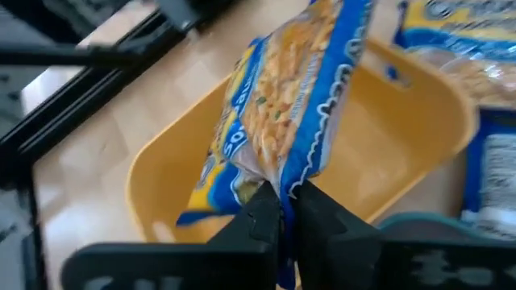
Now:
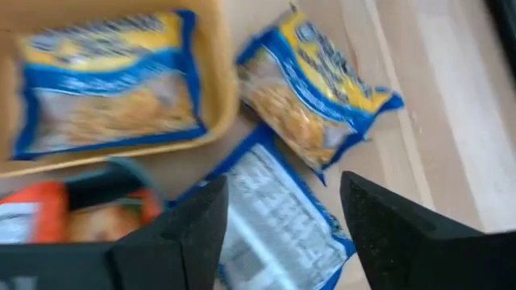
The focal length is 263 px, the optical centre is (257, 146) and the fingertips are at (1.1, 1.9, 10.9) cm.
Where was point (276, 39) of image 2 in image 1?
[410, 36]
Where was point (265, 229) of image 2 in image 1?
out of view
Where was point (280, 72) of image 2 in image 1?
[449, 55]
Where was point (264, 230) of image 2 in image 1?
out of view
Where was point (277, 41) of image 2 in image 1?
[413, 37]
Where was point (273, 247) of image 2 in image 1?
out of view
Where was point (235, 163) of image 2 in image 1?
[484, 170]
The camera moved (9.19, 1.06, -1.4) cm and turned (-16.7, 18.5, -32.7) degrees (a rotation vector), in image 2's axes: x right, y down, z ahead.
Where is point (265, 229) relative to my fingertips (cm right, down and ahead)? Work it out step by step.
Match in image 1: out of view, so can't triangulate
Estimated depth: about 20.5 cm
Right of the camera = (x - centre x) * depth / focal length = (265 - 257) * 20.5 / 263 = 0.6 cm
Down from the camera = (y - centre y) * depth / focal length = (229 - 146) * 20.5 / 263 = 6.5 cm
Offset = (right, down, depth) - fingertips = (0.6, 6.5, 20.5) - (1.1, 1.9, 10.9) = (-0.5, 4.6, 9.6) cm
Between the fingers? no
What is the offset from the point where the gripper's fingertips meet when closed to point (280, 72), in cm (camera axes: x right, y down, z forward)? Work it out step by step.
Match in image 1: (449, 55)
Lens distortion: small
Corrected for the turn = (449, 55) rotated by (16.7, -18.5, 32.7) degrees = (388, 79)
Shift in x = 388 - 280 = 108 px
Pixels from centre = 388 - 257 = 131 px
Depth = (focal length * move right - pixels from centre * move ahead) / shift = (263 * 9.19 - 131 * (-1.4)) / 108 = (2416.97 - (-183.4)) / 108 = 2600.37 / 108 = 24.1 cm
Right of the camera = (x - centre x) * depth / focal length = (280 - 257) * 24.1 / 263 = 2.1 cm
Down from the camera = (y - centre y) * depth / focal length = (72 - 146) * 24.1 / 263 = -6.8 cm
Offset = (right, down, depth) - fingertips = (2.1, -6.8, 24.1) - (1.1, 1.9, 10.9) = (1.0, -8.7, 13.2) cm
Between the fingers? no
